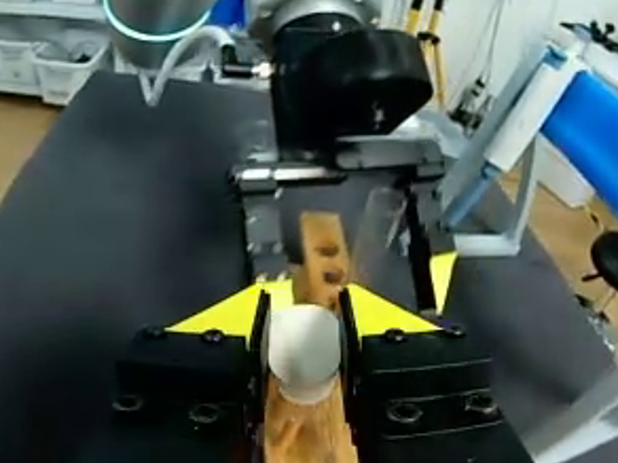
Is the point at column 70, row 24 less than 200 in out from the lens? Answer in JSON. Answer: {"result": true}
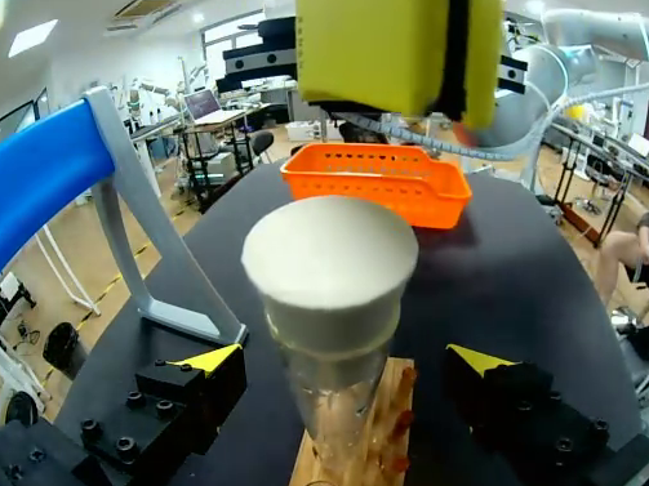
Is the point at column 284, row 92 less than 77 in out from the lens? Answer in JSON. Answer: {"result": false}
